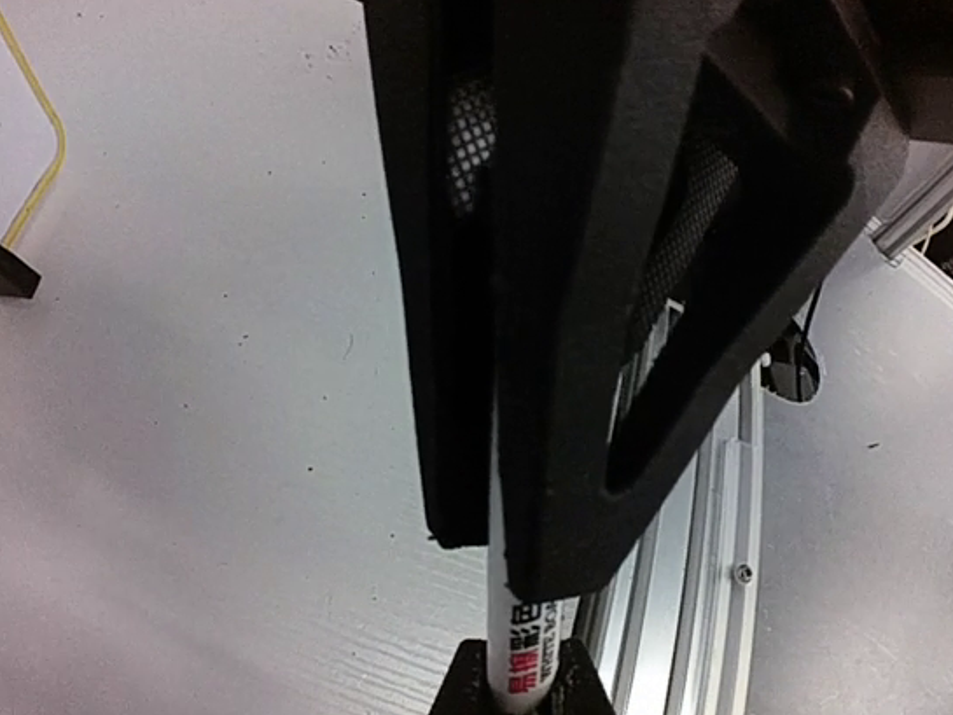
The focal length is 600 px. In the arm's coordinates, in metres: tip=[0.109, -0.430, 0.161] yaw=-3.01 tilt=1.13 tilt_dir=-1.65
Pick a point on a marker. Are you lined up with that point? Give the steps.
Marker: pixel (521, 638)
Where the gripper would land if lowered straight down: (374, 695)
Error right in the image ≈ -0.013 m (measured in the arm's xy plane; from this camera angle, the point appears right of the landing spot)
Error up in the image ≈ -0.001 m
Image right, in the arm's axes = (cos(yaw), sin(yaw)) = (cos(-3.01), sin(-3.01)) = (-0.991, -0.131)
Image up, in the arm's axes = (-sin(yaw), cos(yaw)) = (0.131, -0.991)
Move = error right × image right + error up × image up = -0.013 × (-0.991, -0.131) + (-0.001) × (0.131, -0.991) = (0.013, 0.003) m
Goal = tip + move = (0.109, -0.430) + (0.013, 0.003) = (0.122, -0.427) m
Distance to move = √(0.013² + 0.003²) = 0.013 m
Lined up (within 0.02 m)? 0.013 < 0.02, so yes
